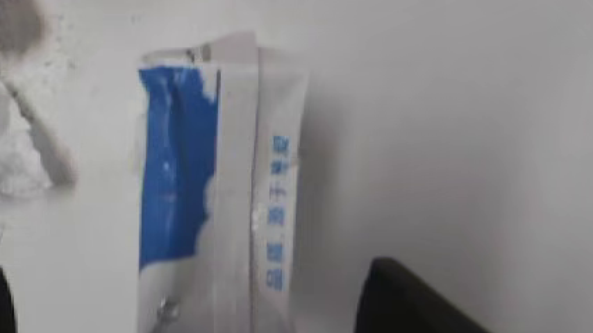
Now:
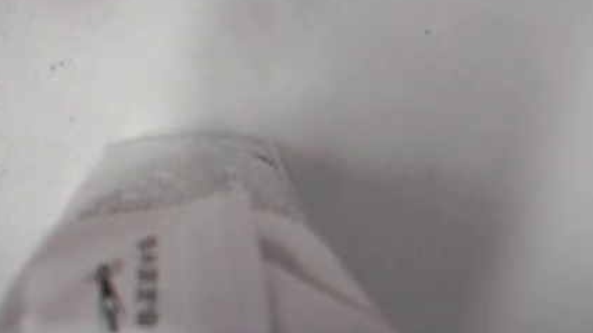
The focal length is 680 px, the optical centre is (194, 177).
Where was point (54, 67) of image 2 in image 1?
[134, 18]
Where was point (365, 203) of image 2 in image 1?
[339, 119]
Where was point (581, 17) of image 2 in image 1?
out of view
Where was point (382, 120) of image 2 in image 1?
[351, 62]
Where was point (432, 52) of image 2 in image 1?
[384, 17]
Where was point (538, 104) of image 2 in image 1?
[454, 55]
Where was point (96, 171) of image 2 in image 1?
hidden
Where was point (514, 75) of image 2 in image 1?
[438, 34]
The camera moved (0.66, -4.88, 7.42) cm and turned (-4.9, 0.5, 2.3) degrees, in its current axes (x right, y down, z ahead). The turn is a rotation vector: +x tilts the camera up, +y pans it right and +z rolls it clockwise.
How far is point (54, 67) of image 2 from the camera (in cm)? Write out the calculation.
Match in image 1: (134, 18)
Lens distortion: small
Corrected for the turn = (134, 18) rotated by (4.9, -0.5, -2.3) degrees = (119, -42)
Parallax in y = -42 − 67 = -109 px
Pixels from centre = -42 − 177 = -219 px
Depth = (focal length × move down − pixels from centre × move ahead) ÷ parallax = (680 × (-4.88) − (-219) × 7.42) ÷ (-109) = (-3318.4 − (-1624.98)) ÷ (-109) = -1693.42 ÷ (-109) = 15.5 cm
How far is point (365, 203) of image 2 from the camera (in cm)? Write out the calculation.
Match in image 1: (339, 119)
Lens distortion: small
Corrected for the turn = (339, 119) rotated by (4.9, -0.5, -2.3) degrees = (331, 54)
Parallax in y = 54 − 203 = -149 px
Pixels from centre = 54 − 177 = -123 px
Depth = (focal length × move down − pixels from centre × move ahead) ÷ parallax = (680 × (-4.88) − (-123) × 7.42) ÷ (-149) = (-3318.4 − (-912.66)) ÷ (-149) = -2405.74 ÷ (-149) = 16.1 cm
